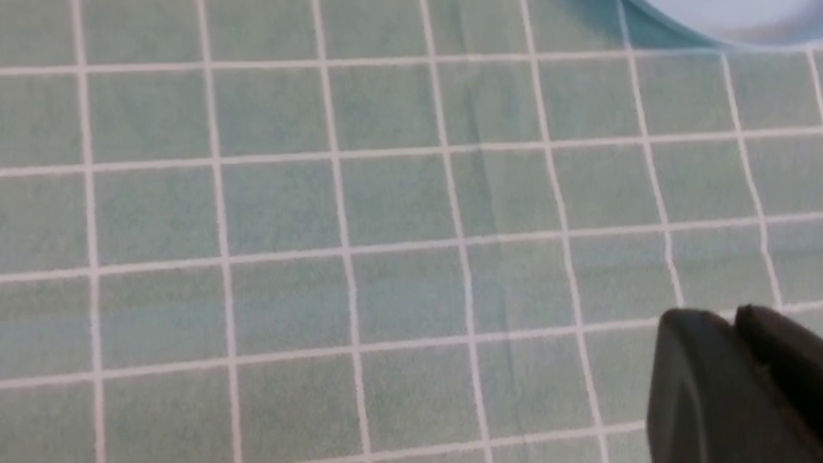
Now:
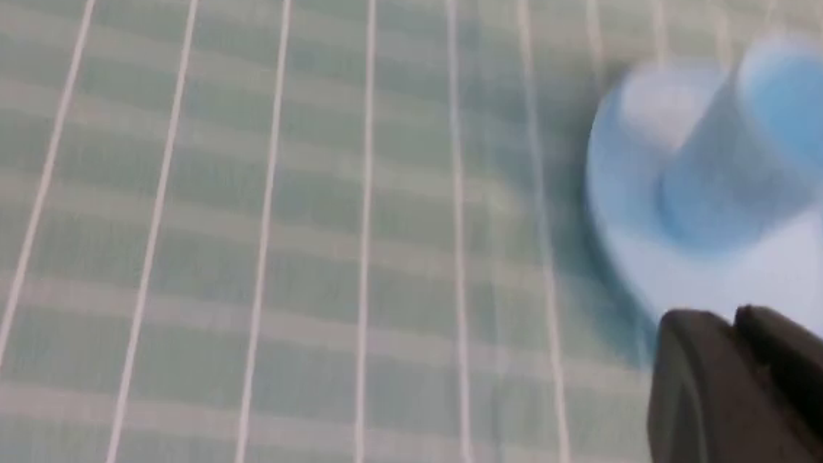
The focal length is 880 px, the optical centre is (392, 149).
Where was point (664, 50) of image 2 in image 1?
out of view
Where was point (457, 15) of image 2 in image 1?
out of view
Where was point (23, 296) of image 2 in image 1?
out of view
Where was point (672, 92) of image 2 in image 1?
out of view
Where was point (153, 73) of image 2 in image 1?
out of view
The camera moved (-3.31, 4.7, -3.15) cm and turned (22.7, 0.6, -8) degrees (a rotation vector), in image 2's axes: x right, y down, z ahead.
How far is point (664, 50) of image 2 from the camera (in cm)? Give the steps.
In image 1: out of view, so can't triangulate
Depth ~ 53.7 cm
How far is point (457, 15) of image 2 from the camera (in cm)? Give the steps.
In image 1: out of view, so can't triangulate
Depth ~ 50.6 cm
